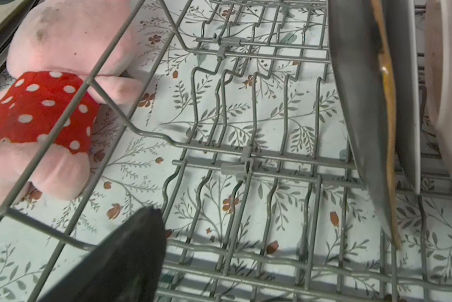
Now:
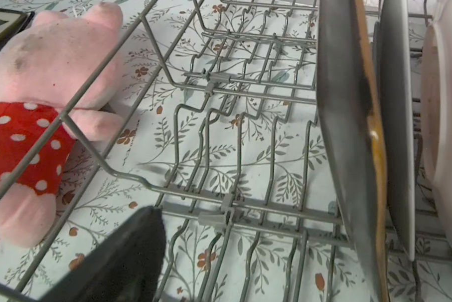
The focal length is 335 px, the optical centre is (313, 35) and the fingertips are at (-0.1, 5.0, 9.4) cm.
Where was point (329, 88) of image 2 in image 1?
[341, 42]
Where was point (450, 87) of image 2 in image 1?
out of view
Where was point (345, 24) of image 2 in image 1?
out of view
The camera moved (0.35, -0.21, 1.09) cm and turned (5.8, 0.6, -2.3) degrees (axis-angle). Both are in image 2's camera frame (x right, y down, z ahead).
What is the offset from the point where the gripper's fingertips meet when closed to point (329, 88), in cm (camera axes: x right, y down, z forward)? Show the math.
In image 1: (341, 42)
Lens distortion: small, but non-square pixels can throw off triangulation
Depth ≈ 12.0 cm
Right of the camera = (x − centre x) × depth ÷ focal length = (329 − 313) × 12.0 ÷ 335 = 0.6 cm
Down from the camera = (y − centre y) × depth ÷ focal length = (88 − 35) × 12.0 ÷ 335 = 1.9 cm
From the fingertips = (right, down, depth) − fingertips = (0.6, 1.9, 12.0) − (-0.1, 5.0, 9.4) = (0.7, -3.1, 2.6) cm
Would the fingertips close on that exact spot? no
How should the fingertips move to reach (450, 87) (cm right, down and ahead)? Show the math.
In image 1: out of view, so can't triangulate
Depth ≈ 17.8 cm
Right of the camera ≈ 7.3 cm
Down from the camera ≈ 2.6 cm
From the fingertips = (right, down, depth) − fingertips = (7.3, 2.6, 17.8) − (-0.1, 5.0, 9.4) = (7.4, -2.4, 8.4) cm
Would the fingertips close on that exact spot? no
